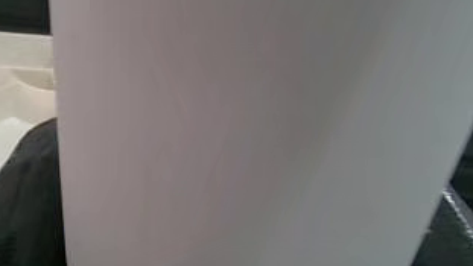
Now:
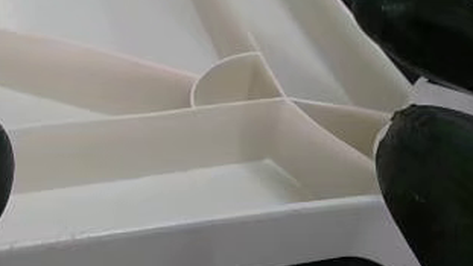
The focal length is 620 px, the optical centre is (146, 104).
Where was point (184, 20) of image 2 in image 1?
hidden
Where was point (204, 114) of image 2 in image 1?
out of view
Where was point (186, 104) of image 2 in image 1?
out of view
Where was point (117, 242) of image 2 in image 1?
out of view
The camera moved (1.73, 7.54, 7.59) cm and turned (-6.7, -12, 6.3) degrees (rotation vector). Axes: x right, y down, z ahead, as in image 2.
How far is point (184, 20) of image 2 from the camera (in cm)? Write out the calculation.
Match in image 1: hidden, so can't triangulate
Depth by eye ≈ 31.2 cm
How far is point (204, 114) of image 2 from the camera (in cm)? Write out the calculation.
Match in image 1: out of view, so can't triangulate
Depth by eye ≈ 21.5 cm
